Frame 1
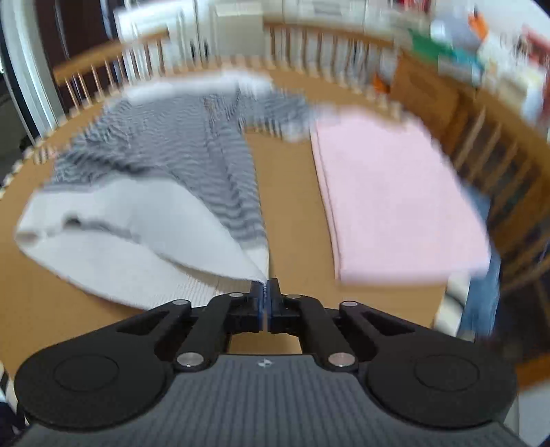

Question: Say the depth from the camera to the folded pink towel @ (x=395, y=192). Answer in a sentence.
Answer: The range from the camera to the folded pink towel @ (x=395, y=192) is 11.4 inches.

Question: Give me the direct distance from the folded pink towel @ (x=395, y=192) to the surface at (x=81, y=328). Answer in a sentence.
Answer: Measured in 3D, the distance from the folded pink towel @ (x=395, y=192) to the surface at (x=81, y=328) is 15.3 inches.

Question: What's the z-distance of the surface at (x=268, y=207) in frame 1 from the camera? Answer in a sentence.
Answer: The surface at (x=268, y=207) in frame 1 appears at a camera distance of 11.3 inches.

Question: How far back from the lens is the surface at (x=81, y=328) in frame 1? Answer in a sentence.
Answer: The estimated depth of the surface at (x=81, y=328) in frame 1 from the camera is 7.6 inches.

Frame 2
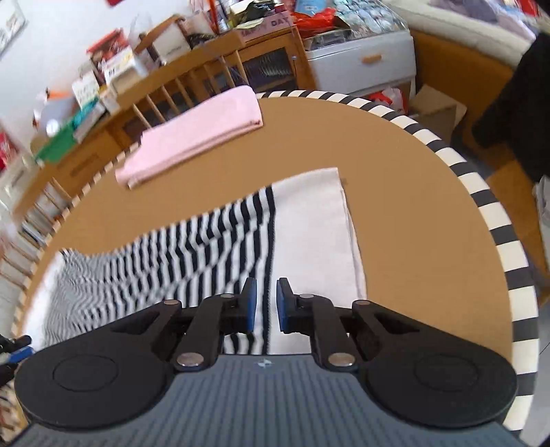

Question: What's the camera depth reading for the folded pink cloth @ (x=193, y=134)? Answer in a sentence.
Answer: The range from the camera to the folded pink cloth @ (x=193, y=134) is 16.7 inches.

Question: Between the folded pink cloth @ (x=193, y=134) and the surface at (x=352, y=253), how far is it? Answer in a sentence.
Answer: The surface at (x=352, y=253) and the folded pink cloth @ (x=193, y=134) sit about 14.1 inches from each other.

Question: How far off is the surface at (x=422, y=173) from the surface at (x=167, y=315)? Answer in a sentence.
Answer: Measured in 3D, the distance from the surface at (x=167, y=315) to the surface at (x=422, y=173) is 10.0 inches.

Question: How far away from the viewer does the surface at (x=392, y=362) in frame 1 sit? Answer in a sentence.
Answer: The range from the camera to the surface at (x=392, y=362) in frame 1 is 2.1 inches.

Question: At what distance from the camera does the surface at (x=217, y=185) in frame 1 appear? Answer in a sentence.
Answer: The camera is separated from the surface at (x=217, y=185) in frame 1 by 11.9 inches.

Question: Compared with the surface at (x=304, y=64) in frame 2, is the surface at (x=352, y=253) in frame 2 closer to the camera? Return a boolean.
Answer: true

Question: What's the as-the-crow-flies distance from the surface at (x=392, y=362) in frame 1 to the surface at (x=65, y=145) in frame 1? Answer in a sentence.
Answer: The segment joining the surface at (x=392, y=362) in frame 1 and the surface at (x=65, y=145) in frame 1 has a length of 24.3 inches.

